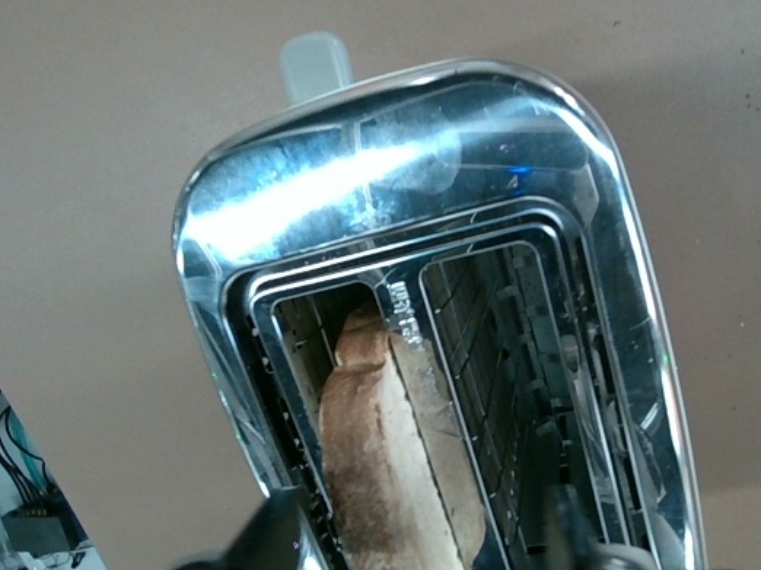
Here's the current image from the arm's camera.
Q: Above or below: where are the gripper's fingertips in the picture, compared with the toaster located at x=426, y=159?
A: below
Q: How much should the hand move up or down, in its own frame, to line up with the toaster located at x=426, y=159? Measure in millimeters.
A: 101 millimeters up
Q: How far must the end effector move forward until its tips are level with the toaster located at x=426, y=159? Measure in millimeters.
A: about 7 millimeters
